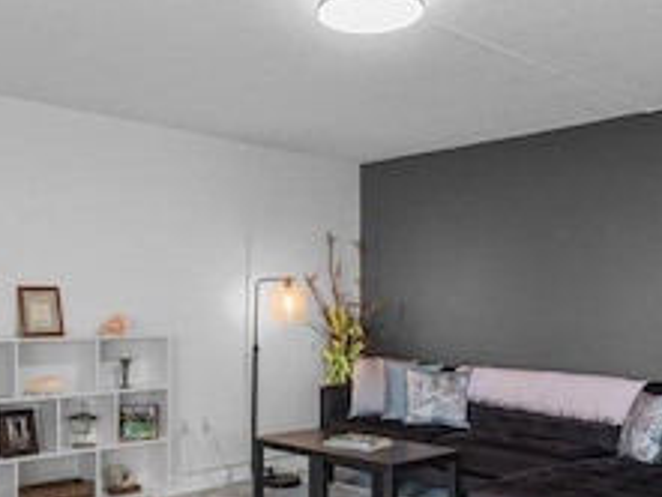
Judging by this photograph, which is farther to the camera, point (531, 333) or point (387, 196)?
point (387, 196)

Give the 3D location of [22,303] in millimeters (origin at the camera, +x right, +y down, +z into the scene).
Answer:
(-1821, 337, 4733)

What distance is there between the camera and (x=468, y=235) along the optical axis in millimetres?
6193

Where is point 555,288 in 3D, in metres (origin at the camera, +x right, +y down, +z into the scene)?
(1.54, 0.30, 5.65)

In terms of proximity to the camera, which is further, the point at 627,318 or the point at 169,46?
the point at 627,318

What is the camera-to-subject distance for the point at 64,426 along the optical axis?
4.81m

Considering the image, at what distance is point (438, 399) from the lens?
548 centimetres

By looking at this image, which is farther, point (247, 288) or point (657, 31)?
point (247, 288)

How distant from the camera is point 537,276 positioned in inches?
227

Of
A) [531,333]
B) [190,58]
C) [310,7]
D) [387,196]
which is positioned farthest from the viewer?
[387,196]

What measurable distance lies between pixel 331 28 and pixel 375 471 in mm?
2248

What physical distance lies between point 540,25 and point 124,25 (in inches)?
70.3

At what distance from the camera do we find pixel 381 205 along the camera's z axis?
22.4ft

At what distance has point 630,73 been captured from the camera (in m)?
4.36

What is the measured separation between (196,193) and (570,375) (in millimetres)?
2821

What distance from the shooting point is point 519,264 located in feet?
19.2

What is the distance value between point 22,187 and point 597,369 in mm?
3818

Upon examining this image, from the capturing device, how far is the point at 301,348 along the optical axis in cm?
640

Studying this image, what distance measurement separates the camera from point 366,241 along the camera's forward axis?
695cm

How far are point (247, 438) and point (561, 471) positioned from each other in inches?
104

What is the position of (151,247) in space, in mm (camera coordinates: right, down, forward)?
(-1210, 4, 5432)

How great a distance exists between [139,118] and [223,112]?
23.4 inches

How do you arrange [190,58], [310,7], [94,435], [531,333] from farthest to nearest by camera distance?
1. [531,333]
2. [94,435]
3. [190,58]
4. [310,7]
